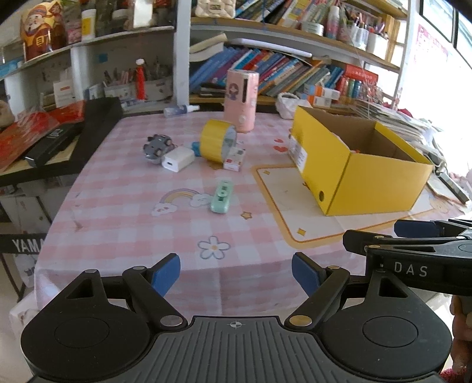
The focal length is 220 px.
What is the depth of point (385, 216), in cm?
34.8
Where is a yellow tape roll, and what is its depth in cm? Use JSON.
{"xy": [218, 135], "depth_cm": 36.9}
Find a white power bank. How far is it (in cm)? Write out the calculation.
Position in the image: (180, 157)
Endpoints: (164, 168), (191, 149)
Span in the image = √((191 − 164)² + (168 − 149)²) = 33 px
Real span ≈ 6.2 cm
Depth = focal length × real span ÷ span in the image = 220 × 6.2 ÷ 33 = 41.3 cm
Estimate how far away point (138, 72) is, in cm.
55.0
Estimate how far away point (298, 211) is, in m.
0.34
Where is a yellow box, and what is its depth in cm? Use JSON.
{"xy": [382, 178], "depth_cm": 29.6}
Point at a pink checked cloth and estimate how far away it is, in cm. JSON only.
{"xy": [114, 224], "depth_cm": 28.5}
